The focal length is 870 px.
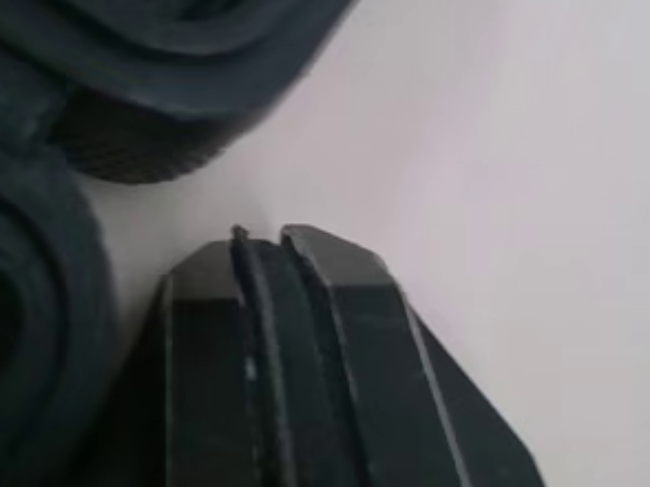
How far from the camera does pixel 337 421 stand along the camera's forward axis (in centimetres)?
6.6

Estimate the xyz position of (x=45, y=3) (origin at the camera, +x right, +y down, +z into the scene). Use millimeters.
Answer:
(-21, -18, 63)

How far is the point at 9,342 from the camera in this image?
61mm

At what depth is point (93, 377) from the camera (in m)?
0.061

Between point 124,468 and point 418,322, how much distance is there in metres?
0.027

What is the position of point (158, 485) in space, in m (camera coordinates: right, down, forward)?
(-0.012, 0.017, 0.061)

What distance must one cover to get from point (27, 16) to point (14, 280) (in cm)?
2.0

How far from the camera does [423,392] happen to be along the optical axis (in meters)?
0.067

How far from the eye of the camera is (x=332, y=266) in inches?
3.09

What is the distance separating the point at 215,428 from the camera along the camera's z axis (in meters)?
0.063

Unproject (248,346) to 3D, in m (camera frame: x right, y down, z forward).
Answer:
(-0.006, 0.008, 0.069)

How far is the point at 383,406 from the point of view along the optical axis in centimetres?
6.6

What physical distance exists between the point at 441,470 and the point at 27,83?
0.040 metres

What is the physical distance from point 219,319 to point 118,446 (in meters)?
0.013

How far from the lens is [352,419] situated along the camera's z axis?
6.5 cm

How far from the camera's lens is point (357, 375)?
0.068m
